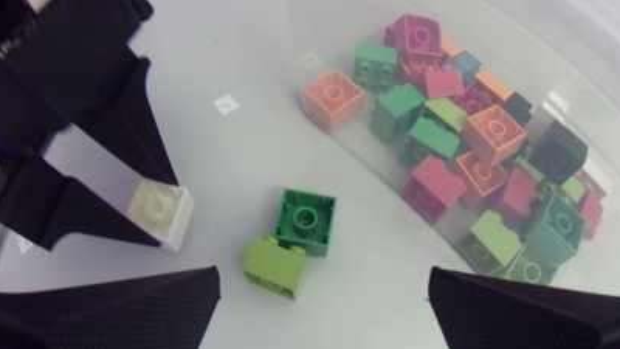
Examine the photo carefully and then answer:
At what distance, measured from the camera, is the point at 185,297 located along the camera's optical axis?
7.9cm

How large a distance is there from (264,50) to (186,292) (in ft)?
0.866

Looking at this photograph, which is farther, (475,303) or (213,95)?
(213,95)

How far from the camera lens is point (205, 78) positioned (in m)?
0.285

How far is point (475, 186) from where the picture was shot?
0.157 meters

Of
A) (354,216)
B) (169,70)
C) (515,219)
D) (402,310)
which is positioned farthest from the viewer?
(169,70)

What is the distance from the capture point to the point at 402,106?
0.161m

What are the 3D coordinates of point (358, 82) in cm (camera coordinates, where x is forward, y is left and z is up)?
(17.7, -2.5, 4.7)

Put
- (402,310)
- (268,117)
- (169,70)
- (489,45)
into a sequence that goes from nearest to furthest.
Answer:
1. (489,45)
2. (402,310)
3. (268,117)
4. (169,70)

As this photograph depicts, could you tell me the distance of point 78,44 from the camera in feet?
0.228

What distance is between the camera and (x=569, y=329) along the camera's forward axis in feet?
0.137

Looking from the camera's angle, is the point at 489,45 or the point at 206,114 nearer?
the point at 489,45

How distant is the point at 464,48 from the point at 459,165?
0.065 meters

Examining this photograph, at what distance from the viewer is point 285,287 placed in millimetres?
171

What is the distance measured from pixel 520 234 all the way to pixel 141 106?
191mm

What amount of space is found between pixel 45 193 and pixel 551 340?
6.23 inches

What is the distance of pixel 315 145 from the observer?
0.827 ft

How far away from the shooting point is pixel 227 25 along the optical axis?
1.063 ft

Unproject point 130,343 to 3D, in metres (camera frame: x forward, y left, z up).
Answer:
(0.057, 0.035, -0.032)

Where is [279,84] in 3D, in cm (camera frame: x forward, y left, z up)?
(28.1, 2.5, 7.3)

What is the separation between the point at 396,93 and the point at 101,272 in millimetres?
210

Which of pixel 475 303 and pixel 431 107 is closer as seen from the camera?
pixel 475 303

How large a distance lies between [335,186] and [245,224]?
2.53 inches
